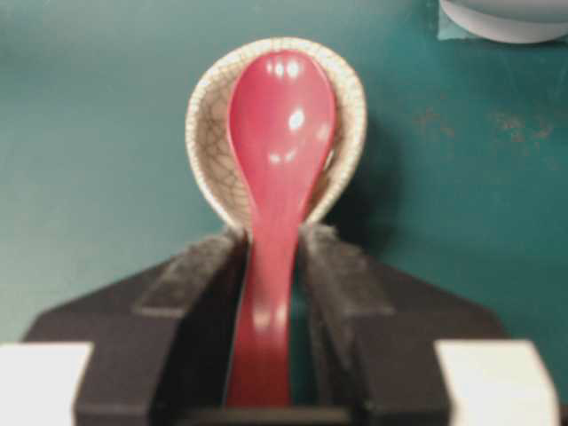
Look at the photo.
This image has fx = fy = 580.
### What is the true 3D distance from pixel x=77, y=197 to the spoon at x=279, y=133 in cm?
7.5 cm

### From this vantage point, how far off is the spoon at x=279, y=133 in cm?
19.2 cm

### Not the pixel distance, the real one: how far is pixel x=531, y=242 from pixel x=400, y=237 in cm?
4.0 cm

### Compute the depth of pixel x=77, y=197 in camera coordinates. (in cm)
20.4 cm

